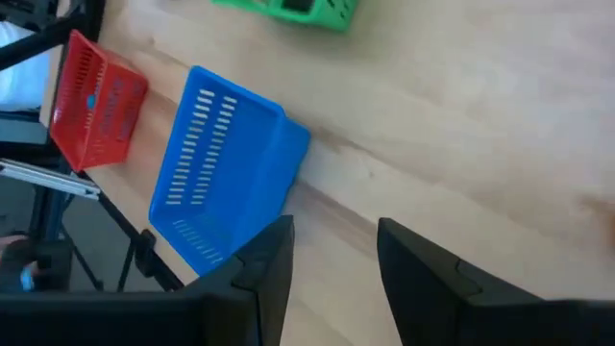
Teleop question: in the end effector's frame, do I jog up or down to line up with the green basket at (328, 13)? up
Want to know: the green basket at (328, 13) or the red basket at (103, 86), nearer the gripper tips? the green basket
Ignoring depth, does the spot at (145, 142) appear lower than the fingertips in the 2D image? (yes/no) no
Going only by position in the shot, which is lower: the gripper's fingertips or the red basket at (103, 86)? the gripper's fingertips
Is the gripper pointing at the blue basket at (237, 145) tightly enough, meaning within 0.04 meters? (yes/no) no
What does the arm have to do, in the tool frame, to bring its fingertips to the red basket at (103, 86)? left: 0.247 meters, up: 0.026 meters and forward: 0.270 meters
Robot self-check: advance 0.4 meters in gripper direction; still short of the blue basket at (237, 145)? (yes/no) no
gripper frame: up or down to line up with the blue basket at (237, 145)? down
